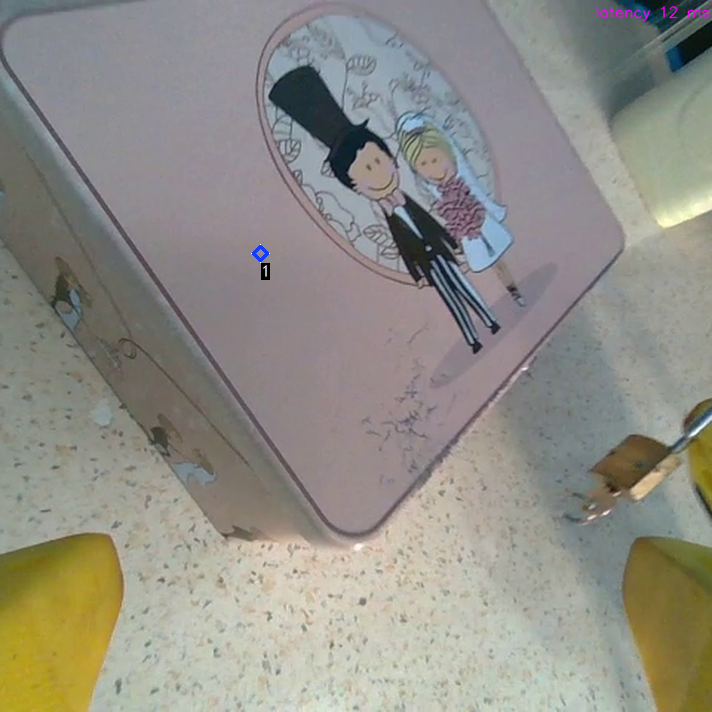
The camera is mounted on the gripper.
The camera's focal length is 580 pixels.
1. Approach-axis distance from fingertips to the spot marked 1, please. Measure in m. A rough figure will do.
I'd say 0.10 metres.
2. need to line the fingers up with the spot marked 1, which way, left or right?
From what I can see, left.
